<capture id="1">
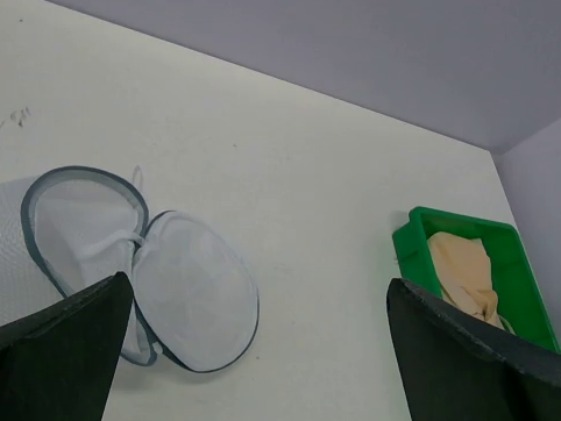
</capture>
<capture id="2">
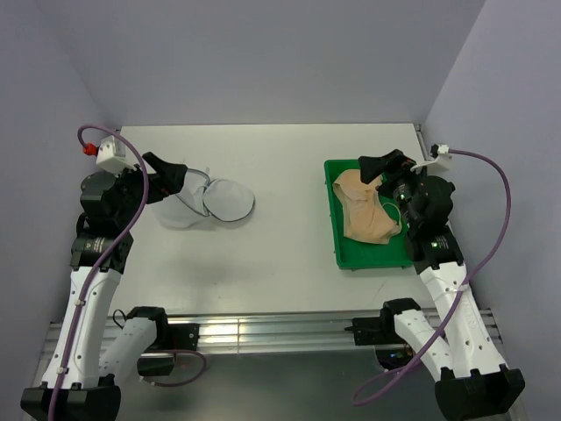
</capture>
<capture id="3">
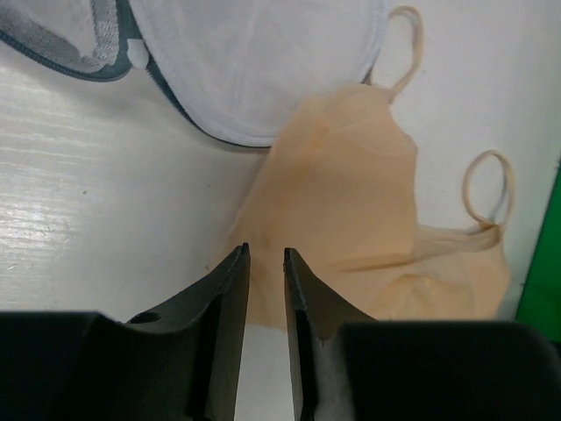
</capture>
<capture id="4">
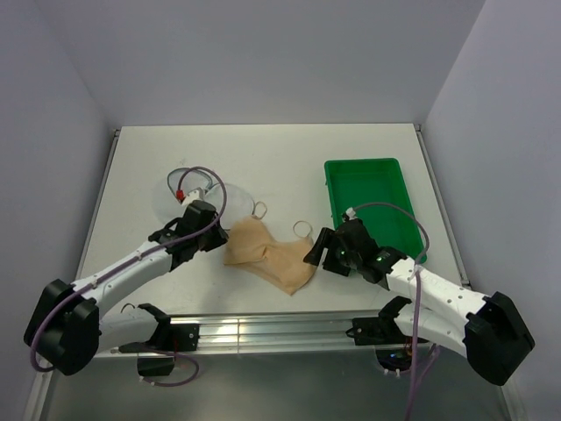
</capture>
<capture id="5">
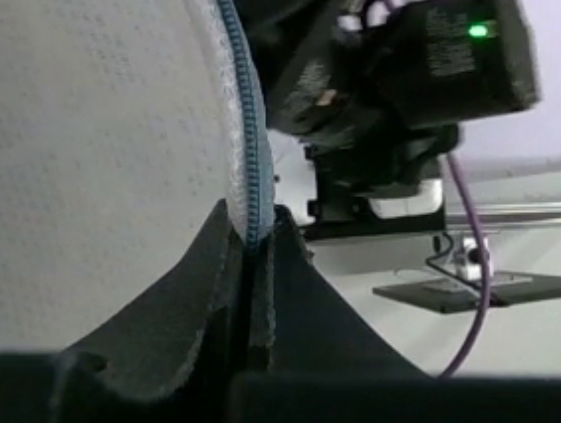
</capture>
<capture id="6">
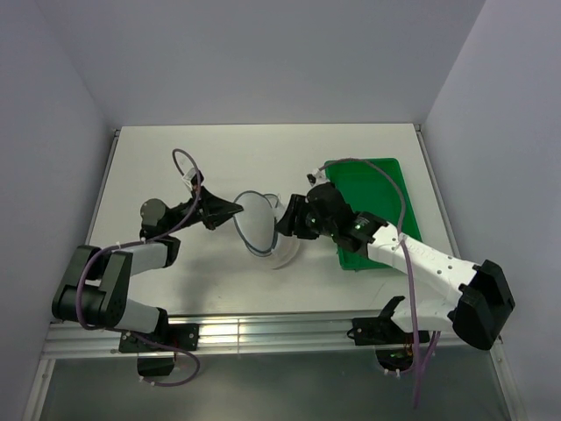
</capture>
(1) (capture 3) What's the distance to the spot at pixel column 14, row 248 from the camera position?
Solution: 6.7 inches
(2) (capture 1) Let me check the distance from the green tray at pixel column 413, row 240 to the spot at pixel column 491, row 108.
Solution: 14.2 inches
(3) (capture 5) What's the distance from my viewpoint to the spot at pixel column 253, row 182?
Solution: 5.2 inches
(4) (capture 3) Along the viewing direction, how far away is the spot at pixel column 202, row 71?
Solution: 5.8 inches
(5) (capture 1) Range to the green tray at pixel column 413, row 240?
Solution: 24.8 inches
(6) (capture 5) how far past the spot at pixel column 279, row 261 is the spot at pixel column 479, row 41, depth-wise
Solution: 7.8 inches
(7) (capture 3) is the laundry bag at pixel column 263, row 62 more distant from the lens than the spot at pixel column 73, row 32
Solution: Yes
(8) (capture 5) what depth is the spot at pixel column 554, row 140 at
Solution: 42.5 inches
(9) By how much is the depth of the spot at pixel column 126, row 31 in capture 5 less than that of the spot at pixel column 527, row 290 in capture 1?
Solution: 21.8 inches
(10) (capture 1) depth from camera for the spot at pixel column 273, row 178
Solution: 24.0 inches
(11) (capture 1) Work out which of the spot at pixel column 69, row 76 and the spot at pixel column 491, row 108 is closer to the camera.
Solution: The spot at pixel column 69, row 76
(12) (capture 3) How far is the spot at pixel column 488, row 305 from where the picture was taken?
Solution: 11.5 inches
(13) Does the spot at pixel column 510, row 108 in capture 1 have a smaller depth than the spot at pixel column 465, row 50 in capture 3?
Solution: No
